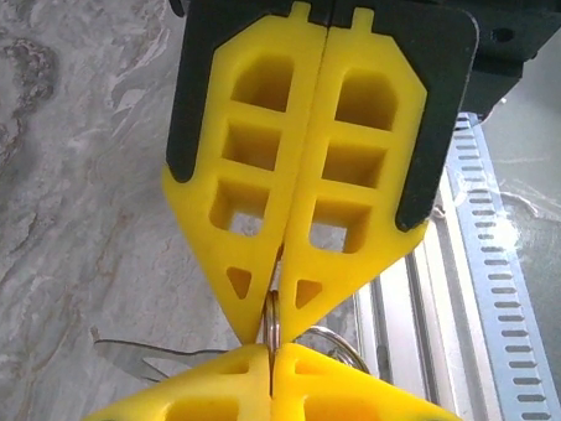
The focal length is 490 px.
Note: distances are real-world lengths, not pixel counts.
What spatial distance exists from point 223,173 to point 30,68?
0.506 meters

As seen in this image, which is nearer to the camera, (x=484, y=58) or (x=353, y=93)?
(x=353, y=93)

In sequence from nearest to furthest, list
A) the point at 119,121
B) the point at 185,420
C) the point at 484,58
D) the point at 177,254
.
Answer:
the point at 185,420, the point at 484,58, the point at 177,254, the point at 119,121

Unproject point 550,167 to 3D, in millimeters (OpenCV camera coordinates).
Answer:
(233, -37, 425)

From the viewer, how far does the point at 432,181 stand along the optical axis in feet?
0.287

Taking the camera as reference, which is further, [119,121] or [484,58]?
[119,121]

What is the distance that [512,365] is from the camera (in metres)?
0.350

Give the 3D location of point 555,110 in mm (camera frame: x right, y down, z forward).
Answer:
(255, -93, 454)

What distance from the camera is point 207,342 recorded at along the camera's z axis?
36.3cm

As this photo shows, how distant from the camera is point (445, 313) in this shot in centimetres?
36.9

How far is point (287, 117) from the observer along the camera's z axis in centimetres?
8.7

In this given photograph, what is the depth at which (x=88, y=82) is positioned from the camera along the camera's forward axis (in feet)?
1.604

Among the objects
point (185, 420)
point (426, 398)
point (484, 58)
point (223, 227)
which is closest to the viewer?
point (185, 420)

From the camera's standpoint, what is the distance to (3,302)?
14.96 inches

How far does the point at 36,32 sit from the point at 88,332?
358mm

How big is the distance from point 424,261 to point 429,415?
13.24 inches

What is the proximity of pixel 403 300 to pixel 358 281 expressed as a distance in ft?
0.981

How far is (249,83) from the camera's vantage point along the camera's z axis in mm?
92

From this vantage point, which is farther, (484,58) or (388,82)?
(484,58)

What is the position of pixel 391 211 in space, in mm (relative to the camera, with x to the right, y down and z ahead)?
(20, 0, 89)

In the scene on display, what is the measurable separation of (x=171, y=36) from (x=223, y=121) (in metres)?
0.474

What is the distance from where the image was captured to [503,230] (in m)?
0.399

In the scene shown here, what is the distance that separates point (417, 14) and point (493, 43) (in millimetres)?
46
